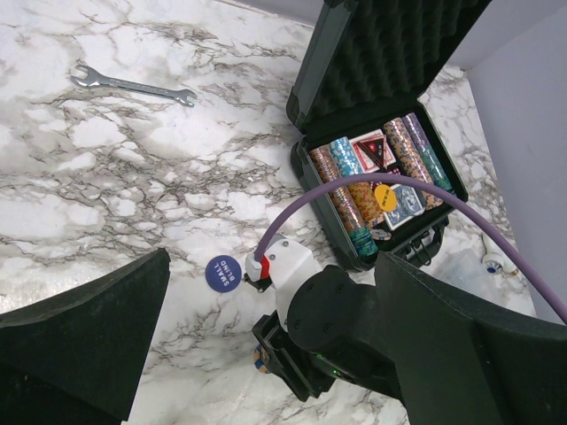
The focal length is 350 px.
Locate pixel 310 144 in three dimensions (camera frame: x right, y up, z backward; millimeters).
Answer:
(36, 106, -513)

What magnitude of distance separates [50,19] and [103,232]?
276 millimetres

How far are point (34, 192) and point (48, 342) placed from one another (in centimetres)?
37.3

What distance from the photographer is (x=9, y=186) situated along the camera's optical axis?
1.186 feet

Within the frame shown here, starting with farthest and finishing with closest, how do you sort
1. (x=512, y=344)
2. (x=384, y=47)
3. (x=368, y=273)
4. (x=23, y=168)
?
1. (x=368, y=273)
2. (x=384, y=47)
3. (x=23, y=168)
4. (x=512, y=344)

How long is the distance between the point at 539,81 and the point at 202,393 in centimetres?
90.7

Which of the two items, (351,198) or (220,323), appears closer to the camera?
(220,323)

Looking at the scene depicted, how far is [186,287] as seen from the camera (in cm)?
42.2

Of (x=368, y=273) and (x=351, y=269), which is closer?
(x=351, y=269)

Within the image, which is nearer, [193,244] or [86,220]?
[86,220]

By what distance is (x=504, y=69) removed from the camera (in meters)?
0.82

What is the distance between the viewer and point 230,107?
0.52m

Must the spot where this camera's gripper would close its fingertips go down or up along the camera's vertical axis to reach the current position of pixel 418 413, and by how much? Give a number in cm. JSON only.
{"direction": "down", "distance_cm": 4.0}

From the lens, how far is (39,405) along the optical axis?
2.87 inches

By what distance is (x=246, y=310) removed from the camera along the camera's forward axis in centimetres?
45.1

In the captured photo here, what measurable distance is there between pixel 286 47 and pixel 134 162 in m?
0.34

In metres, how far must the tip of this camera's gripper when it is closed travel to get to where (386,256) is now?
0.05

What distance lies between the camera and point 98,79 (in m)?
0.43

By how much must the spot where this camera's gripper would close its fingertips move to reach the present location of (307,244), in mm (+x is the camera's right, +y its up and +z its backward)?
(39, -23, -372)

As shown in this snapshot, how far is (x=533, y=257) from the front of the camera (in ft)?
2.54

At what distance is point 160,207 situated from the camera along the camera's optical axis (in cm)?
43.1

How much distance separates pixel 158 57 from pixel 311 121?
23.3 centimetres

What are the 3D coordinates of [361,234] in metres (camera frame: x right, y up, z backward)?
(0.112, -0.026, -0.516)

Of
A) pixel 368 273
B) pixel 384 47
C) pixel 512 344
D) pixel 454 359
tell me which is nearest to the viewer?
pixel 512 344

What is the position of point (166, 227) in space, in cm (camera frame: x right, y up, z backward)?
(-14.8, -1.4, -42.8)

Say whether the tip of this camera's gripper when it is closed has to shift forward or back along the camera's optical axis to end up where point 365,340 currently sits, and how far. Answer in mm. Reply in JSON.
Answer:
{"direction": "forward", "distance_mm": 54}

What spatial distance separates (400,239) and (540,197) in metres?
0.44
